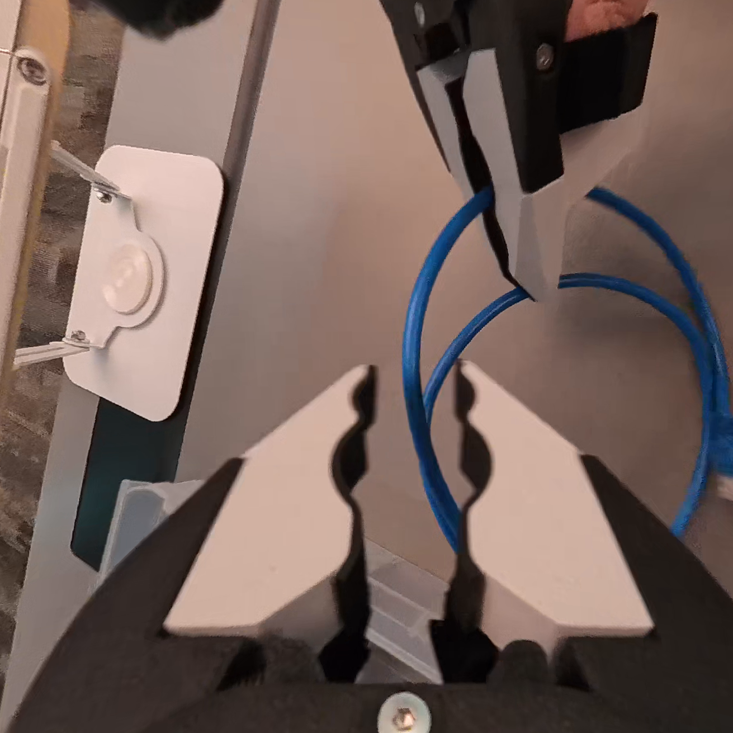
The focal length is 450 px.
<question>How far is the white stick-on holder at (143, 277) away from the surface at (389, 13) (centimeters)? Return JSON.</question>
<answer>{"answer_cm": 32}</answer>
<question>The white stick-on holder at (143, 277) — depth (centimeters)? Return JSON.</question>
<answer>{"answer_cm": 42}</answer>
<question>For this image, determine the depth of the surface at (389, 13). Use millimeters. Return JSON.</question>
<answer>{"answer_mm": 175}</answer>
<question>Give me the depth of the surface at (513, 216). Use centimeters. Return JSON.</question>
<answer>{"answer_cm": 16}</answer>
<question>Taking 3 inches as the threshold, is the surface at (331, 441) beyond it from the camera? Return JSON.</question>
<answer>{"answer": true}</answer>
